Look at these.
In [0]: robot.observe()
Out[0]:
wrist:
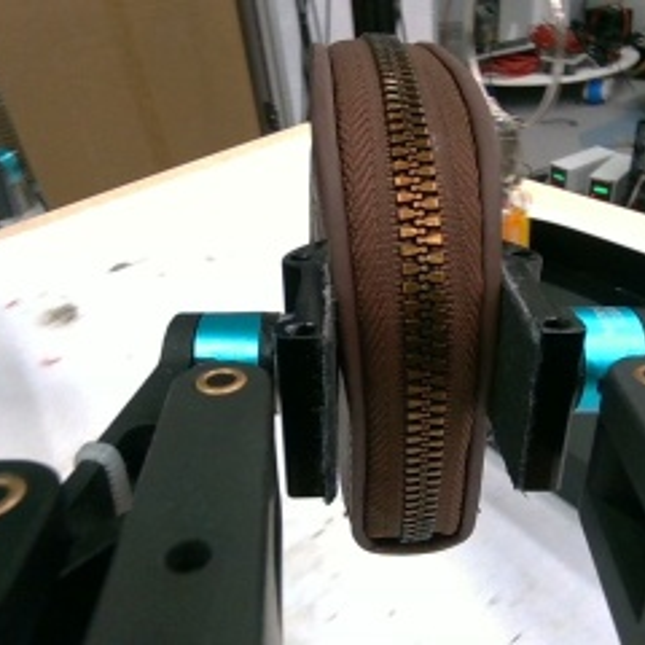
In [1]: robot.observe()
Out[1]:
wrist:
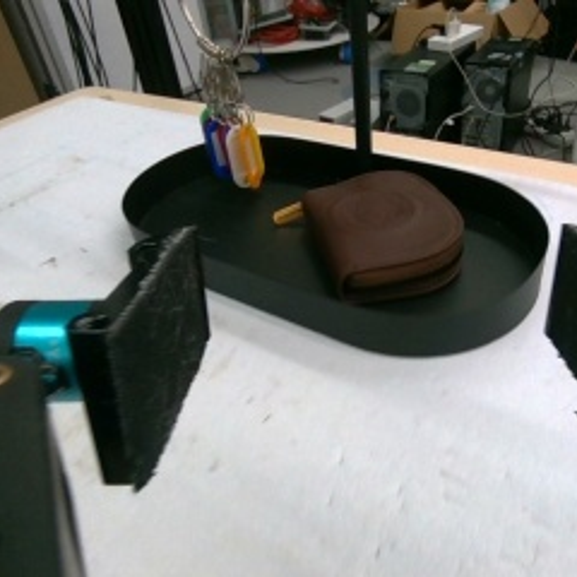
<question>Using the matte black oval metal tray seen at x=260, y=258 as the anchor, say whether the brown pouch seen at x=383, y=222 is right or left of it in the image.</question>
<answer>right</answer>
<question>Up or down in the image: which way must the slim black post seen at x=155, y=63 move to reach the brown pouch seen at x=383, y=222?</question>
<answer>down</answer>
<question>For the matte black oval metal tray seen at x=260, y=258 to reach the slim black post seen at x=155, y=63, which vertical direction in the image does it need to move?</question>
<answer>up</answer>
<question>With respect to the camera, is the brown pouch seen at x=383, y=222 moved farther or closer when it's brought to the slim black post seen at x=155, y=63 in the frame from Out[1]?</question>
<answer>farther</answer>
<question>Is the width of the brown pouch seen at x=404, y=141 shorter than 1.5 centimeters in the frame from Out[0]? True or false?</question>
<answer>false</answer>
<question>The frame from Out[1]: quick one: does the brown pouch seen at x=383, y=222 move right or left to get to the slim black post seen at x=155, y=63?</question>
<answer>left</answer>
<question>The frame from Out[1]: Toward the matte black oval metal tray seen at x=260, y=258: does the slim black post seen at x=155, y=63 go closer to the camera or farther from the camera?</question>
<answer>closer</answer>
